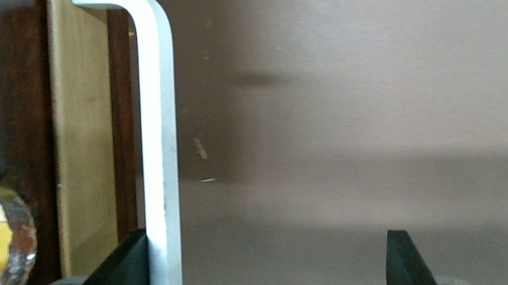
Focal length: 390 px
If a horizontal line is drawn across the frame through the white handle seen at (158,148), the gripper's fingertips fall below it.
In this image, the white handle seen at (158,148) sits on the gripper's left.
